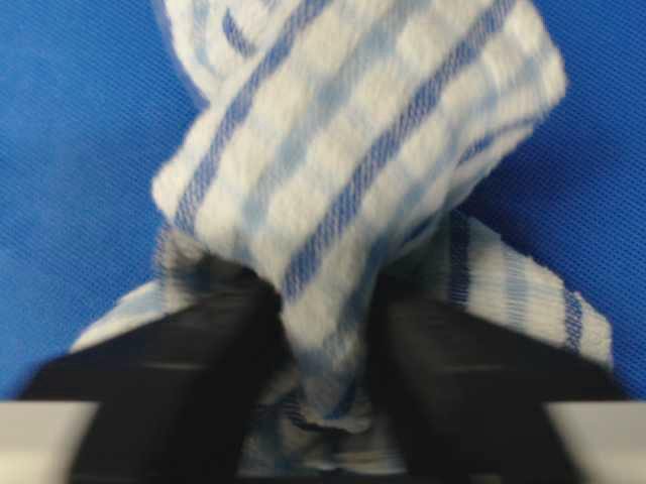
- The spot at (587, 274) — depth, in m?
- 0.160 metres
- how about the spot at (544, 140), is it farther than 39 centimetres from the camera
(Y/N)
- N
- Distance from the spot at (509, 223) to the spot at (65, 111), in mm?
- 116 millimetres
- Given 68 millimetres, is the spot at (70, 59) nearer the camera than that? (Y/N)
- N
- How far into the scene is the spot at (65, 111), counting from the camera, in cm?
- 16.9 centimetres
